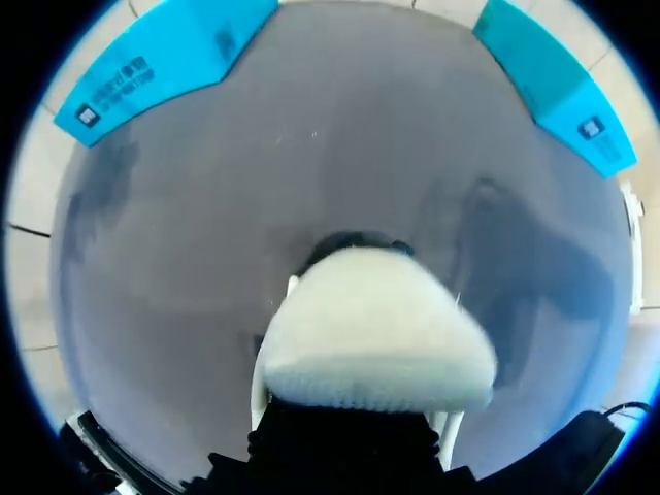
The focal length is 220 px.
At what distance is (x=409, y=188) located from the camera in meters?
0.149

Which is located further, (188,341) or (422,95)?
(422,95)

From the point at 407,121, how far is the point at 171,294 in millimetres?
245

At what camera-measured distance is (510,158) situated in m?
0.160

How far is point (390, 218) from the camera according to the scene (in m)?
0.146

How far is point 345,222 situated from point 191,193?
131 millimetres

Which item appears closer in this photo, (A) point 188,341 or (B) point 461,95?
(A) point 188,341

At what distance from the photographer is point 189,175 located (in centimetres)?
14.3

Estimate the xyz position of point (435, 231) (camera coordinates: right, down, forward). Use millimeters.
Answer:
(66, -16, 147)

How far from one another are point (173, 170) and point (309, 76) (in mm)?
158

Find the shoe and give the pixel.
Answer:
(376, 330)

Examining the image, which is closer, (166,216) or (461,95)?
(166,216)

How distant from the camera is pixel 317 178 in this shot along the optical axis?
0.481 ft

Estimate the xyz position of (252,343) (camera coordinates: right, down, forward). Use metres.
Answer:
(-0.064, 0.063, 0.133)

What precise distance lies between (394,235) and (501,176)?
0.426 feet

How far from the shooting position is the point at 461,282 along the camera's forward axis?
0.472 ft

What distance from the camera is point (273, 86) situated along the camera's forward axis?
0.156 metres

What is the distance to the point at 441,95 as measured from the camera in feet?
0.538
